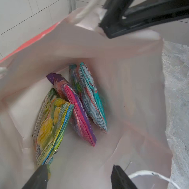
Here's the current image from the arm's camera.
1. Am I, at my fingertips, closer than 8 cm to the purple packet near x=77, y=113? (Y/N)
N
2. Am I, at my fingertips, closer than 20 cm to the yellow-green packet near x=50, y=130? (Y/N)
Y
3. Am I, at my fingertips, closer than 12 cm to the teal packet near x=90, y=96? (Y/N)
N
